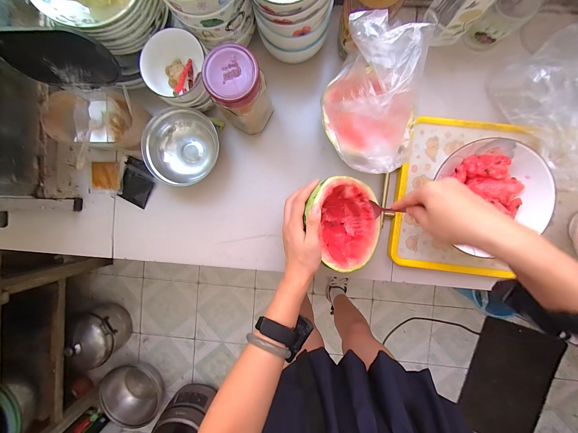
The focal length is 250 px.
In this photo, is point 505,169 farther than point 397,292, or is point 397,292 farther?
point 397,292

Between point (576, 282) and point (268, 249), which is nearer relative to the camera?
point (576, 282)

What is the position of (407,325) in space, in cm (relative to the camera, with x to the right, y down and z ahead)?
(57.7, 53.3, 119.5)

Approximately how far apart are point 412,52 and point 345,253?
31.1 centimetres

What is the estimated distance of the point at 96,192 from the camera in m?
0.517

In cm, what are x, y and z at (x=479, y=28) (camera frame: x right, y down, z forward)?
(33.6, -33.3, 43.3)

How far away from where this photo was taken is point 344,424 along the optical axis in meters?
0.418

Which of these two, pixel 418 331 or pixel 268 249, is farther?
pixel 418 331

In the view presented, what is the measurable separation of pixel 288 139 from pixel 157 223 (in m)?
0.334

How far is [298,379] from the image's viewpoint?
515 millimetres

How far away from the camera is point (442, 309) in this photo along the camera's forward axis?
3.818 ft

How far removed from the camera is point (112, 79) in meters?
0.403

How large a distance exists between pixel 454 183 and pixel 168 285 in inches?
51.95

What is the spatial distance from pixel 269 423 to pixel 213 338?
900 mm

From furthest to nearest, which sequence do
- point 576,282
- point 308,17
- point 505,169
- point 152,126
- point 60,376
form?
point 60,376 → point 152,126 → point 505,169 → point 308,17 → point 576,282

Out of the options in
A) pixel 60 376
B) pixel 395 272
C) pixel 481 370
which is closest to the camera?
pixel 395 272

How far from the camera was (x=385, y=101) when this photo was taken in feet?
0.959

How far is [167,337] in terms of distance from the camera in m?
1.265

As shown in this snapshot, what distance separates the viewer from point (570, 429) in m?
1.128

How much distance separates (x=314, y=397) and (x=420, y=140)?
1.723 ft

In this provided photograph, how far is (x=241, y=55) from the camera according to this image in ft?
1.121

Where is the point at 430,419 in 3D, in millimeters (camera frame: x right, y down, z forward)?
(250, 359, 434)

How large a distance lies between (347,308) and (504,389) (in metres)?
0.935
